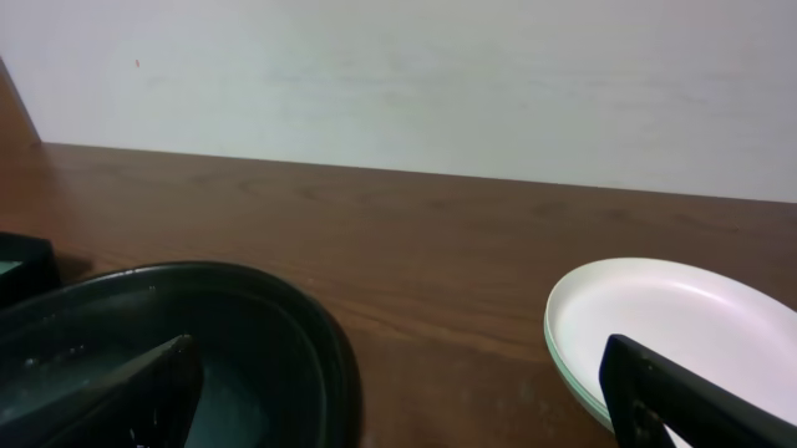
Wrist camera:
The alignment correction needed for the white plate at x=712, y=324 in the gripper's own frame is 24.6 cm right and 13.0 cm down.
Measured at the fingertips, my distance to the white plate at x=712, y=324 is 33.2 cm.
